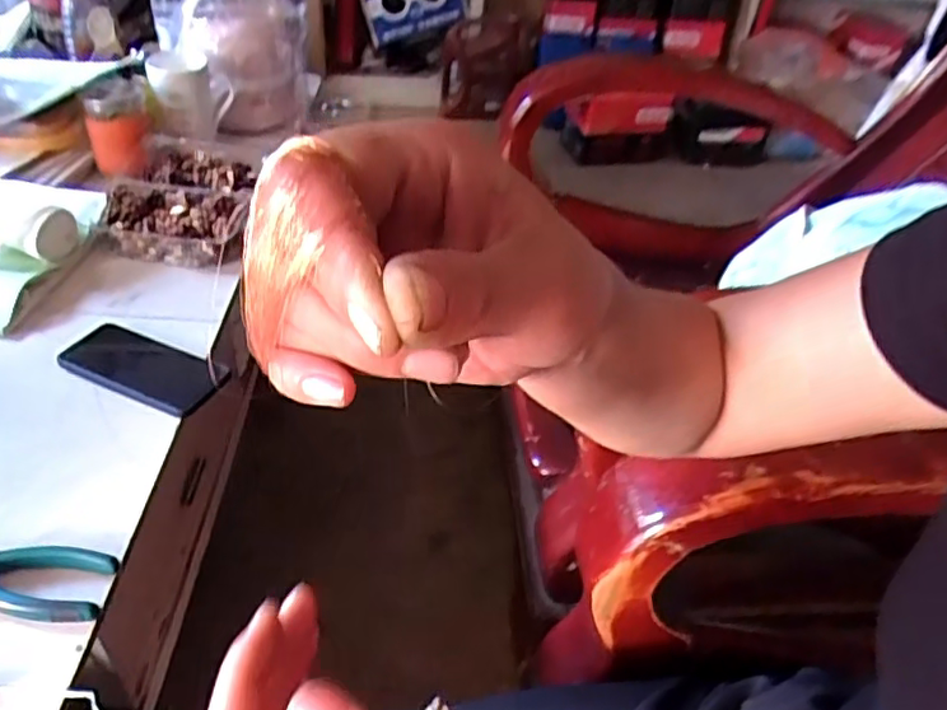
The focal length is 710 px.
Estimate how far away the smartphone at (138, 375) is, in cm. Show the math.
Edges: (73, 343), (210, 395)
Physical span across the view ~ 14.4 cm
Span in the image = sqrt((210 - 73)**2 + (395 - 343)**2) = 147 px
Distance = focal length * physical span / span in the image = 710 * 14.4 / 147 = 69.6 cm
